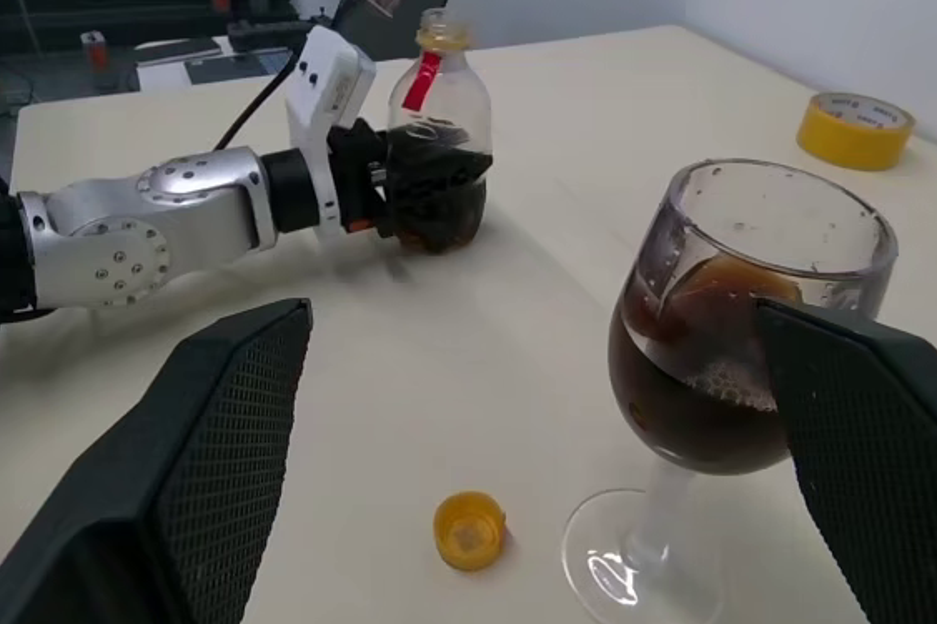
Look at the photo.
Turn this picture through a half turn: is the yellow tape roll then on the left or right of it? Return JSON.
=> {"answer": "left"}
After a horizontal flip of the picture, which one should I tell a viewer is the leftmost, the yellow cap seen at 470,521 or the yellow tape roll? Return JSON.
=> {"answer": "the yellow tape roll"}
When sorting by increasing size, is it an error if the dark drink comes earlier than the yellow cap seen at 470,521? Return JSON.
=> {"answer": "yes"}
